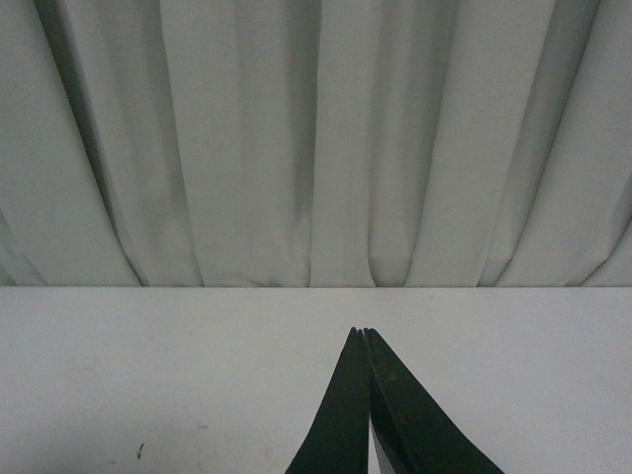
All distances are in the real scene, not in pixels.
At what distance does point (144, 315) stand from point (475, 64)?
0.461 metres

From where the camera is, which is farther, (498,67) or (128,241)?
(128,241)

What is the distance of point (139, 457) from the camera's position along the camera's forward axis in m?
0.345

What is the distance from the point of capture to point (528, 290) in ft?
1.803

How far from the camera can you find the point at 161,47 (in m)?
0.379

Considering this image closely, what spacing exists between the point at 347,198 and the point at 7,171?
0.370m

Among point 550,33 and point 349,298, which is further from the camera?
point 349,298

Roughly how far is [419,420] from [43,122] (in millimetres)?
471

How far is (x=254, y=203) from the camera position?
45.8 centimetres

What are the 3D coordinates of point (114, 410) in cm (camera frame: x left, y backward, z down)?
(19.5, -38.6, 16.8)

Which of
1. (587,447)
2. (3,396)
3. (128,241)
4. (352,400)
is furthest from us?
(128,241)

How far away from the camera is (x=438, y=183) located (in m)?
0.434

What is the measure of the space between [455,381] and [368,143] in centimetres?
26.2

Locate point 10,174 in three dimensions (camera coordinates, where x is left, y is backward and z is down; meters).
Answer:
(0.333, -0.438, -0.068)

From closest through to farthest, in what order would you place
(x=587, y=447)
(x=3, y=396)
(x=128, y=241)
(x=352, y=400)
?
1. (x=352, y=400)
2. (x=587, y=447)
3. (x=3, y=396)
4. (x=128, y=241)

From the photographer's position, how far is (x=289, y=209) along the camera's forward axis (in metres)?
0.469

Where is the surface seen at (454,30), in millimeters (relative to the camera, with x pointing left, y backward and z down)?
(-122, -359, -182)

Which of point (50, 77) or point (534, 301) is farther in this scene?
point (534, 301)

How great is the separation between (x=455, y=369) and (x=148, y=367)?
0.331m

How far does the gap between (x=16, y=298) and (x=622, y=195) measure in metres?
0.758

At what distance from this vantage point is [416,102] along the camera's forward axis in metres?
0.407

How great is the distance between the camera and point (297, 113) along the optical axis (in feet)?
1.347

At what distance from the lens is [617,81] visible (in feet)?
1.224
